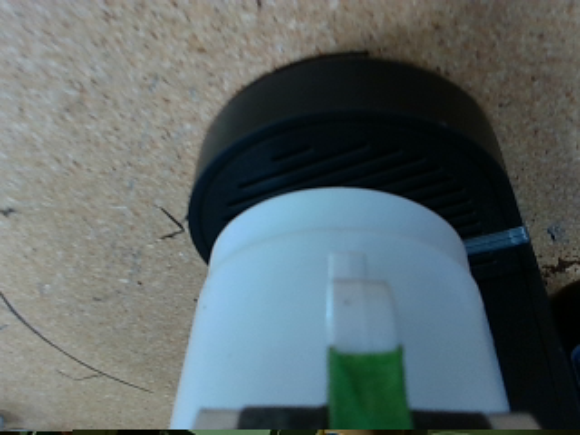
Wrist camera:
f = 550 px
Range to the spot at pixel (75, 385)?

15.5 inches

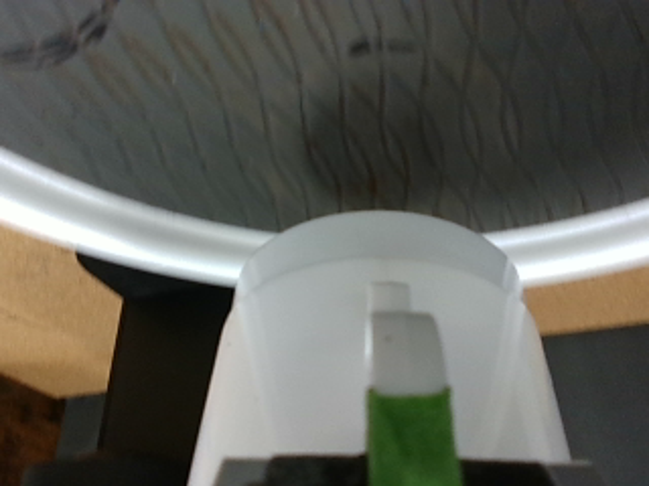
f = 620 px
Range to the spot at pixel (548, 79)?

5.7 inches

